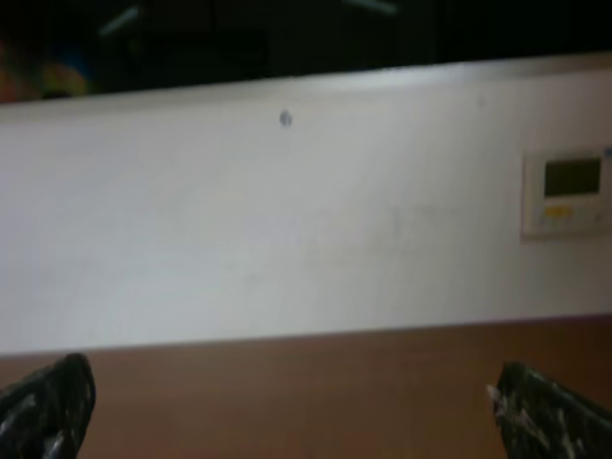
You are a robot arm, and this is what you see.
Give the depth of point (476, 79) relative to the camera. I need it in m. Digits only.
0.587
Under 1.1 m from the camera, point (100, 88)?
yep
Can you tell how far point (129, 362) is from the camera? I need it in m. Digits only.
0.611
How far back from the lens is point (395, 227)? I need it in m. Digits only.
0.628
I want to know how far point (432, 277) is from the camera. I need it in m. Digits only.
0.647
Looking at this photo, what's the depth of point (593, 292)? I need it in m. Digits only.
0.656
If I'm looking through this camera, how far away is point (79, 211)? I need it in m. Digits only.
0.613
